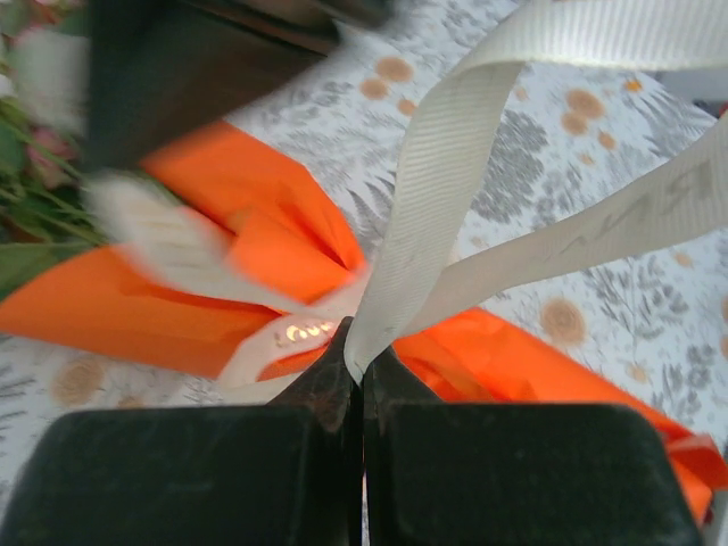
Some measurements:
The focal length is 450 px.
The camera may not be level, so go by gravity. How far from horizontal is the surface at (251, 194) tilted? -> approx. 5°
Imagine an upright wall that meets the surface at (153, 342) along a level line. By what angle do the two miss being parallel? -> approx. 27°
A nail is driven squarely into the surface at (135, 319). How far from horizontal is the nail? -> approx. 59°
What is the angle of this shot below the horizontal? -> approx. 61°
